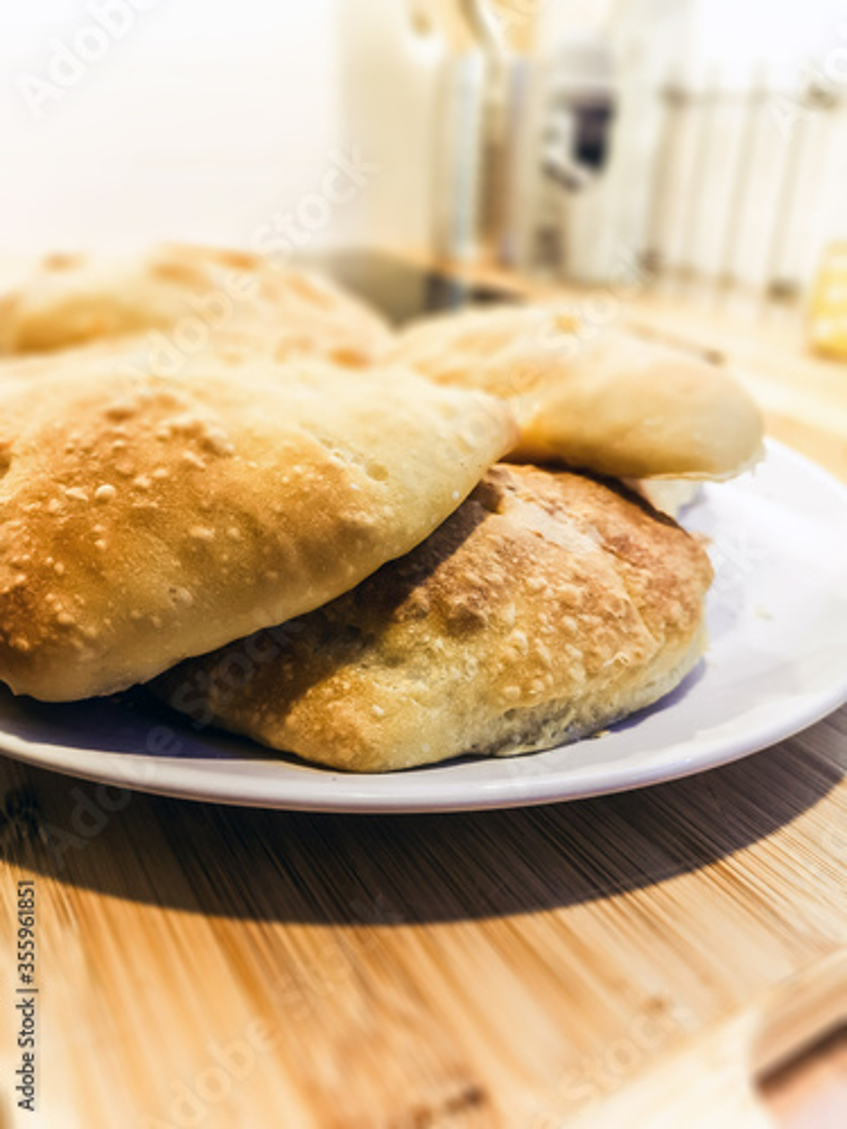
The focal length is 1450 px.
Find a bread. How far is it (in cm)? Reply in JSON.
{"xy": [475, 633], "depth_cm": 32.2}
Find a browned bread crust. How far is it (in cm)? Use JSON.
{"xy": [590, 391], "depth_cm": 37.7}
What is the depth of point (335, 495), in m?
0.318
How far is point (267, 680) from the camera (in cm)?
32.0
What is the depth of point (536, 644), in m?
0.322
